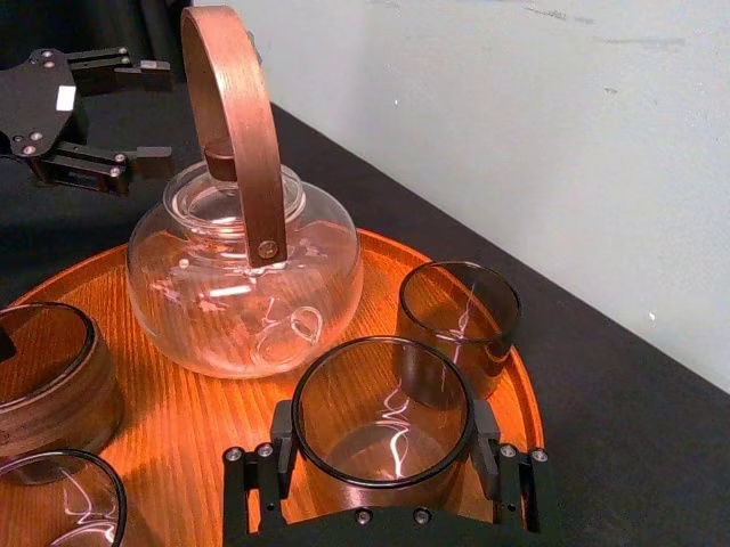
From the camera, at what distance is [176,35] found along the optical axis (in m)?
0.86

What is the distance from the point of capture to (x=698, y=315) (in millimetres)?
293

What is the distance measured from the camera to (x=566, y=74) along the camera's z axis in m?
0.31

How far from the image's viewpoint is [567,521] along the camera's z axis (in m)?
0.22

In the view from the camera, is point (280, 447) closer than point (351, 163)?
Yes

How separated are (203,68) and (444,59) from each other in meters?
0.22

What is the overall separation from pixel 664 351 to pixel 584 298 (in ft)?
0.22

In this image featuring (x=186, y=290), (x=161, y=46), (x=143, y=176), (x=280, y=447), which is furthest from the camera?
(x=161, y=46)

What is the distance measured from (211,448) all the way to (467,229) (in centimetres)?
29.1

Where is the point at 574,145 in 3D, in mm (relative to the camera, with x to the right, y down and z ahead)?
(149, -98, 323)

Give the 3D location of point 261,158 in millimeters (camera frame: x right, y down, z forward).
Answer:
(-45, -52, 190)

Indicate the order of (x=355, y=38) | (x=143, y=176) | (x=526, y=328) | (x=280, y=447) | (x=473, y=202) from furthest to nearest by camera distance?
(x=355, y=38) > (x=473, y=202) > (x=526, y=328) > (x=143, y=176) > (x=280, y=447)

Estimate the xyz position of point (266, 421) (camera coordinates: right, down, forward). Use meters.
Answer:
(-0.057, 0.079, 0.251)

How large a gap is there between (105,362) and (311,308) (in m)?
0.11

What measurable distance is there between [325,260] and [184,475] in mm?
133

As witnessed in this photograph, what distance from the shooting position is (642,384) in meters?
0.29

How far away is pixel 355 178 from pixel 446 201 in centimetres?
10.7

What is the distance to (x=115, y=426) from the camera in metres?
0.24

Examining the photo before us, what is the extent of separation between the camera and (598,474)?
0.784 ft

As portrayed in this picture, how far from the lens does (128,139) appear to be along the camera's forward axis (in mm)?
539

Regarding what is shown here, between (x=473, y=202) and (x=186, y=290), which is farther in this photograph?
(x=473, y=202)

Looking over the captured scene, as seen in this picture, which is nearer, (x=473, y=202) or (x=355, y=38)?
(x=473, y=202)

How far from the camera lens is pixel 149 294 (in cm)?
24.7
